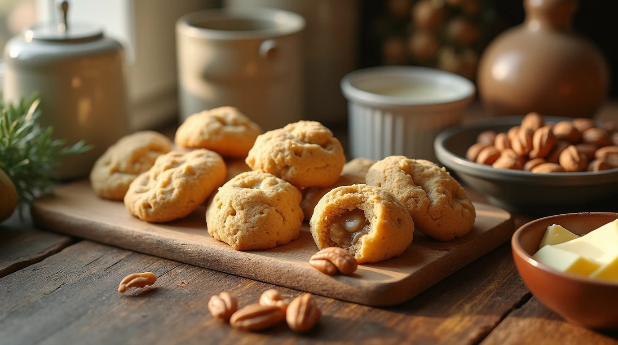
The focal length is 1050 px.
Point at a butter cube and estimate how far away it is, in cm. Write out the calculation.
Position in the image: (565, 261)
Endpoints: (536, 253), (598, 269)
Size in the image = √((598 − 536)² + (269 − 253)²) = 64 px
Physical size ≈ 3.0 cm
Distance = focal length × physical size / size in the image = 1050 × 3.0 / 64 = 49.2 cm
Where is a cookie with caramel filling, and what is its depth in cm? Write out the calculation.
Position in the image: (362, 223)
Endpoints: (314, 213), (412, 232)
Size in the image = √((412 − 314)² + (232 − 213)²) = 100 px
Physical size ≈ 5.1 cm
Distance = focal length × physical size / size in the image = 1050 × 5.1 / 100 = 53.5 cm
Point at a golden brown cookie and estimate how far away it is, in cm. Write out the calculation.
Position in the image: (425, 195)
Endpoints: (379, 161), (470, 228)
Size in the image = √((470 − 379)² + (228 − 161)²) = 113 px
Physical size ≈ 6.0 cm
Distance = focal length × physical size / size in the image = 1050 × 6.0 / 113 = 55.8 cm
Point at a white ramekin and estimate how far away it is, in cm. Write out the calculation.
Position in the image: (402, 113)
Endpoints: (348, 121), (472, 97)
Size in the image = √((472 − 348)² + (121 − 97)²) = 126 px
Physical size ≈ 8.4 cm
Distance = focal length × physical size / size in the image = 1050 × 8.4 / 126 = 70.0 cm
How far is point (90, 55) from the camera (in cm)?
65.7
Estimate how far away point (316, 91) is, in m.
0.813
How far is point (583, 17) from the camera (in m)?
0.856
